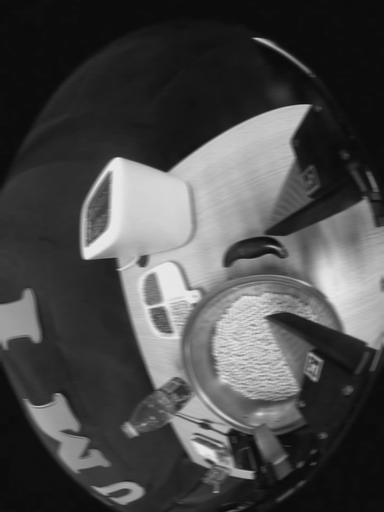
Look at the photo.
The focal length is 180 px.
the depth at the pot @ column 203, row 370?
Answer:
Approx. 224 millimeters.
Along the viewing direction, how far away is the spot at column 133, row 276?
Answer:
Approx. 401 millimeters.
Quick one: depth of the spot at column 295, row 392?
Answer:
Approx. 143 millimeters.
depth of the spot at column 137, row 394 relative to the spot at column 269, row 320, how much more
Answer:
Approx. 286 millimeters.
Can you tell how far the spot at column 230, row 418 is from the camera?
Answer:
Approx. 171 millimeters.
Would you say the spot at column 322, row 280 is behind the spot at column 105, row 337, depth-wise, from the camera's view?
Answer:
No.
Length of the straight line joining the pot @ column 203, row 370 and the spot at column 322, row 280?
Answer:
Approx. 232 millimeters.
